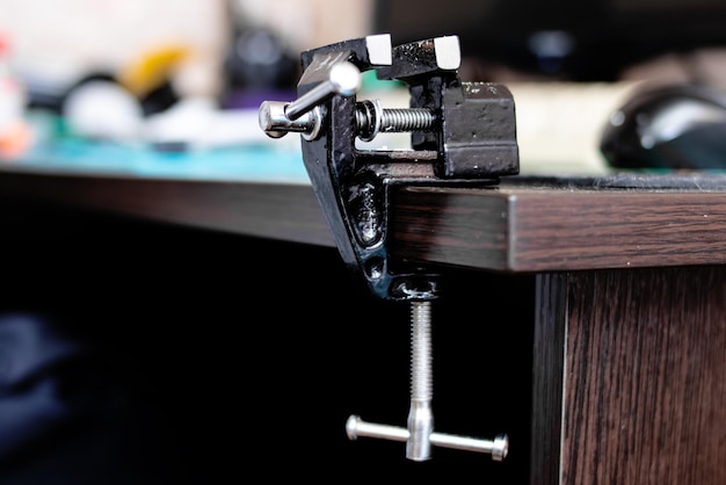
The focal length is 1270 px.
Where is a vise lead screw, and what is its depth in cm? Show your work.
Pixel: (345, 87)
Edge pixels: (261, 108), (435, 115)
Span in the image = √((435 - 261)² + (115 - 108)²) = 174 px
Actual span ≈ 5.4 cm
Distance from the camera = focal length × actual span / span in the image = 1270 × 5.4 / 174 = 39.4 cm
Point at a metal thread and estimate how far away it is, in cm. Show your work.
Pixel: (421, 352)
Edge pixels: (420, 302), (421, 399)
Span in the image = √((421 - 420)² + (399 - 302)²) = 97 px
Actual span ≈ 3.2 cm
Distance from the camera = focal length × actual span / span in the image = 1270 × 3.2 / 97 = 41.9 cm
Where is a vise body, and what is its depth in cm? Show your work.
Pixel: (368, 178)
Edge pixels: (382, 35), (423, 460)
Span in the image = √((423 - 382)² + (460 - 35)²) = 427 px
Actual span ≈ 13.5 cm
Distance from the camera = focal length × actual span / span in the image = 1270 × 13.5 / 427 = 40.2 cm
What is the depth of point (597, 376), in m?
0.41
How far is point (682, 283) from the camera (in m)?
0.43
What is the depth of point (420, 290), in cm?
41.4
